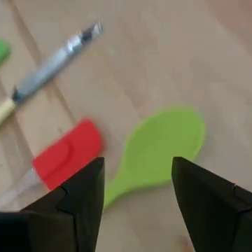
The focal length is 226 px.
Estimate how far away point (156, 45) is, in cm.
18.7
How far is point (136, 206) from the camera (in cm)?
15.5
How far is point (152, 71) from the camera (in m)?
0.181
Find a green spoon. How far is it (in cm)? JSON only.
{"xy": [160, 146], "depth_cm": 15.0}
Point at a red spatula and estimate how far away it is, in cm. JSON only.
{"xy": [68, 154], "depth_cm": 17.2}
